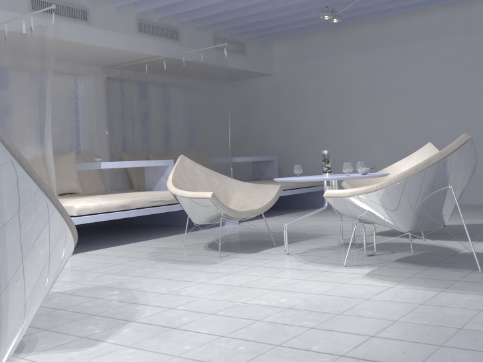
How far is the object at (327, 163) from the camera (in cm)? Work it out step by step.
Endpoints: (326, 149), (327, 174)
Physical span ≈ 17.7 cm
Span in the image = √((327 - 326)² + (174 - 149)²) = 25 px
Focal length ≈ 590 px
Depth = focal length × physical span / span in the image = 590 × 17.7 / 25 = 417.7 cm
